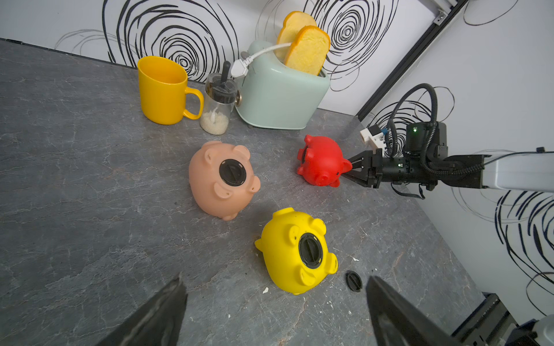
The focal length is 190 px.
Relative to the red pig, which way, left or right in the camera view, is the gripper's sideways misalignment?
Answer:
left
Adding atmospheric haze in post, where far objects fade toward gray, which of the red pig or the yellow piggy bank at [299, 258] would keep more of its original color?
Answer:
the yellow piggy bank
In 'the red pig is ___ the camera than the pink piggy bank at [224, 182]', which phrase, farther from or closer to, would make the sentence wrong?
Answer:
closer to
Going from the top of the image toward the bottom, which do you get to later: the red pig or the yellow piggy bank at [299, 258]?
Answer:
the yellow piggy bank
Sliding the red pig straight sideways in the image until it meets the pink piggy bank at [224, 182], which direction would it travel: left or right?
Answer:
left
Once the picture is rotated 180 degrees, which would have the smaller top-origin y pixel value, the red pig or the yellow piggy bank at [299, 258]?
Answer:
the yellow piggy bank
